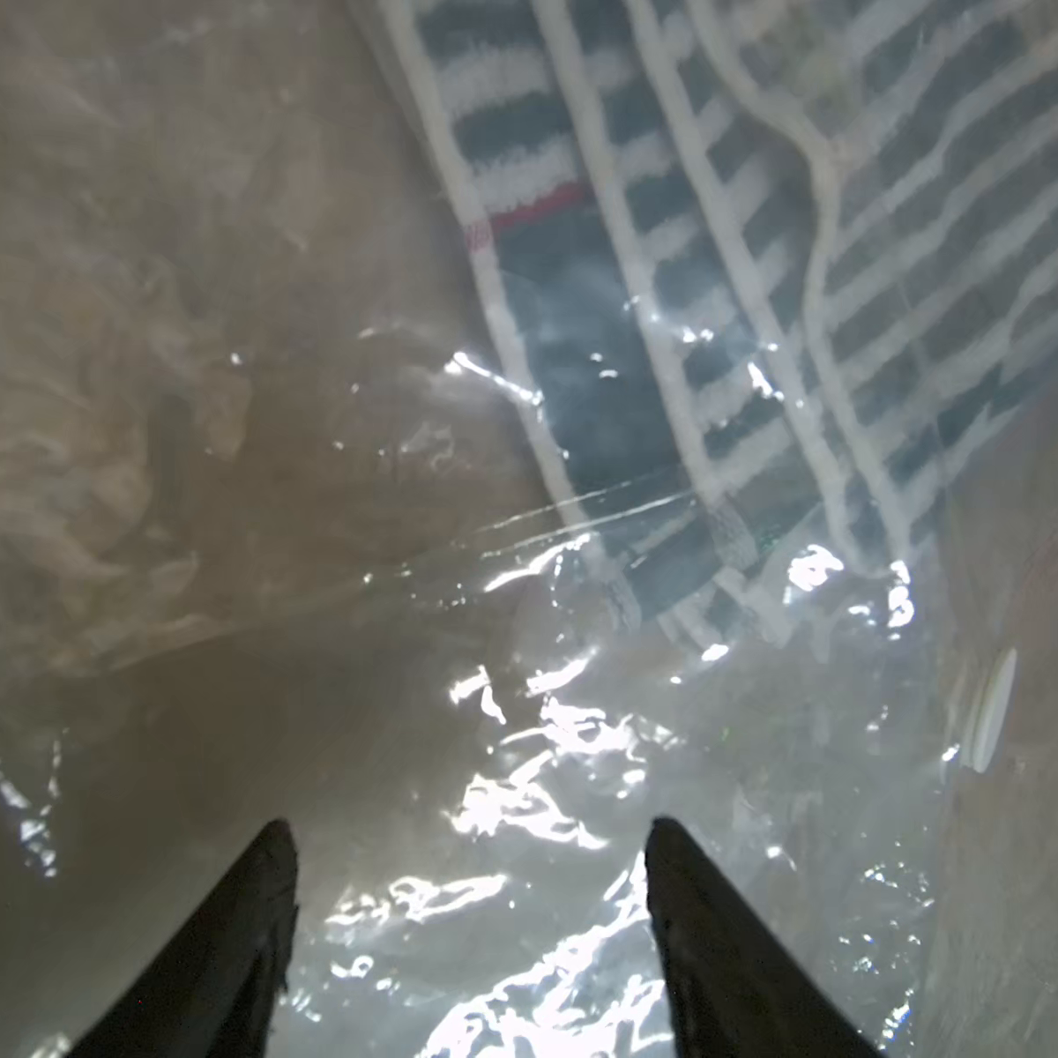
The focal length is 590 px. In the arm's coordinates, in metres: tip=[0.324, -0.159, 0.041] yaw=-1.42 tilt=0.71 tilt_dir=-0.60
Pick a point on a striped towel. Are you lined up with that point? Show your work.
Striped towel: at (794, 214)
Spot straight below the gripper: (407, 787)
Error right in the picture ≈ 0.071 m
Error up in the picture ≈ 0.112 m
Picture right, in the arm's axes = (cos(yaw), sin(yaw)) = (cos(-1.42), sin(-1.42)) = (0.150, -0.989)
Picture up, in the arm's axes = (-sin(yaw), cos(yaw)) = (0.989, 0.150)
Move = error right × picture right + error up × picture up = 0.071 × (0.150, -0.989) + 0.112 × (0.989, 0.150) = (0.121, -0.053) m
New position = tip + move = (0.324, -0.159) + (0.121, -0.053) = (0.445, -0.212) m
Distance to move = √(0.121² + (-0.053)²) = 0.132 m
Lined up (within 0.02 m)? 0.132 ≥ 0.02, so no
